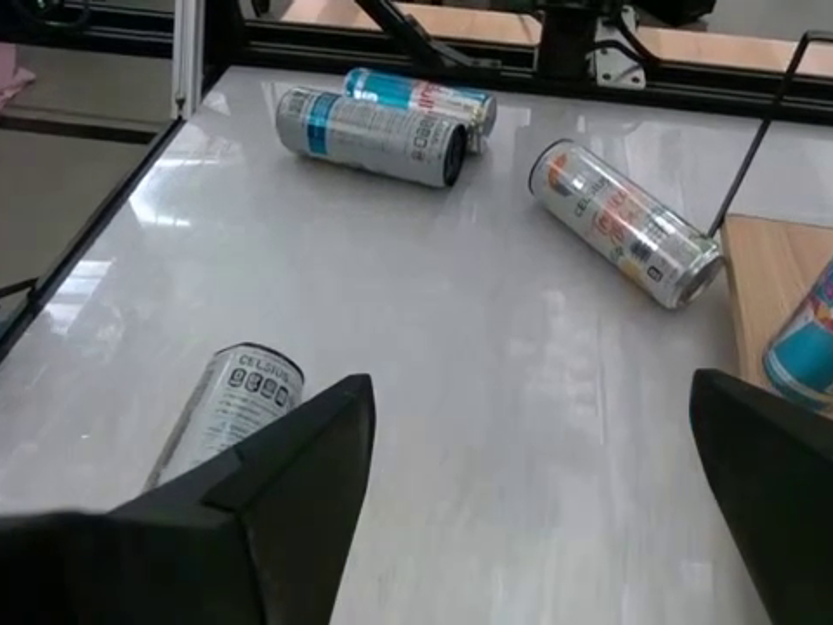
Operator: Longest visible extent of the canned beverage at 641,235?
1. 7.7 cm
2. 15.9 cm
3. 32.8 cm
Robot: 2
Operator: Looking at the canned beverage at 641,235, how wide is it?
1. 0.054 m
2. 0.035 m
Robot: 1
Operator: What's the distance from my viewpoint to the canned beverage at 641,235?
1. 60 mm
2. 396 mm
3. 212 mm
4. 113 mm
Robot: 2
